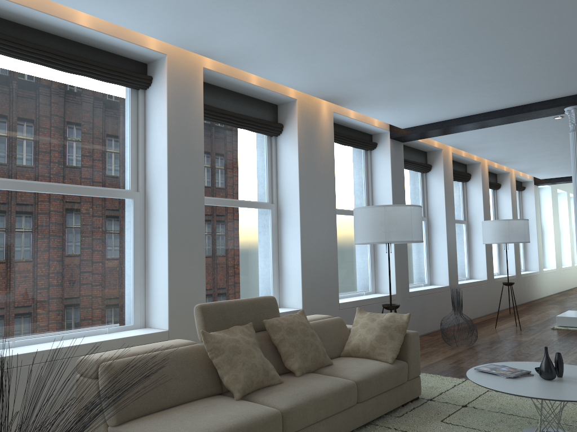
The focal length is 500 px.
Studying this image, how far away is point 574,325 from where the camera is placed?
25.4 feet

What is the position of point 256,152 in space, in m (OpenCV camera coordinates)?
(-0.36, -0.71, 5.56)

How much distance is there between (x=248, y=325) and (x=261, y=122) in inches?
101

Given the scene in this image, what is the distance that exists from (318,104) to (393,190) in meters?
1.94

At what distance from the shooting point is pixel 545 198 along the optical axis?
14.3m

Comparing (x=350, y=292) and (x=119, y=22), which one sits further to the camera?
(x=350, y=292)

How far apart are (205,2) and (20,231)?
2.08 metres

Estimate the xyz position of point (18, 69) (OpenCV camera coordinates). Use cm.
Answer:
(-199, -108, 369)

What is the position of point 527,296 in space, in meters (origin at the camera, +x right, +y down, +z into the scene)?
(5.60, 1.90, 11.72)

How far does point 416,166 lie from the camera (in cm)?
823

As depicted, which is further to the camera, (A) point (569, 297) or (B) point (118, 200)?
(A) point (569, 297)

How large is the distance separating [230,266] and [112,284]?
1309mm

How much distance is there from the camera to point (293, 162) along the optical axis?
5.59 meters

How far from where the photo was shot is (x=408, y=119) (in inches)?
258

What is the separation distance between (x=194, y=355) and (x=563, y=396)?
223 cm

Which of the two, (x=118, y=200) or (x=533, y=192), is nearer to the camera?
(x=118, y=200)

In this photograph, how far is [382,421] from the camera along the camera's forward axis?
3703 millimetres

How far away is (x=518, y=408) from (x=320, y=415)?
1.80 metres

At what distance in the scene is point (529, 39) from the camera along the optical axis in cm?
413

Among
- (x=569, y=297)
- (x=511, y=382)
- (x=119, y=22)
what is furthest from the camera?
(x=569, y=297)

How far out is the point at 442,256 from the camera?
27.9 ft

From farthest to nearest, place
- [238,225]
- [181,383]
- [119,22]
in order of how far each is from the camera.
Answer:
[238,225] → [119,22] → [181,383]

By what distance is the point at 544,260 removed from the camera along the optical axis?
560 inches
